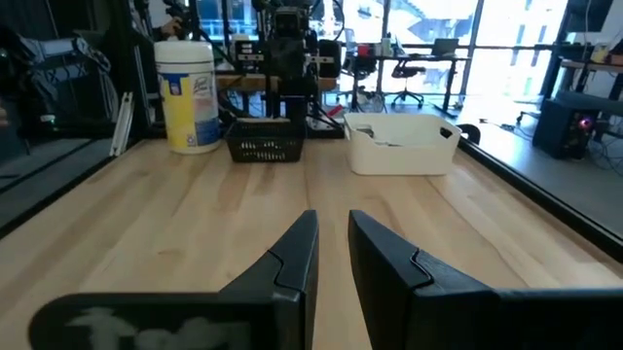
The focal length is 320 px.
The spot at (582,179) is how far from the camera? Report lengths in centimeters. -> 253.1 centimeters
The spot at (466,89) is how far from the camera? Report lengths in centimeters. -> 433.1 centimeters
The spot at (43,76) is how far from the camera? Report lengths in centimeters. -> 65.5 centimeters
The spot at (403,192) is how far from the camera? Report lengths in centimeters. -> 50.5 centimeters
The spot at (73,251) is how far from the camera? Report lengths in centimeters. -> 36.1 centimeters
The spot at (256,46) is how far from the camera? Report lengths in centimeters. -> 57.1 centimeters
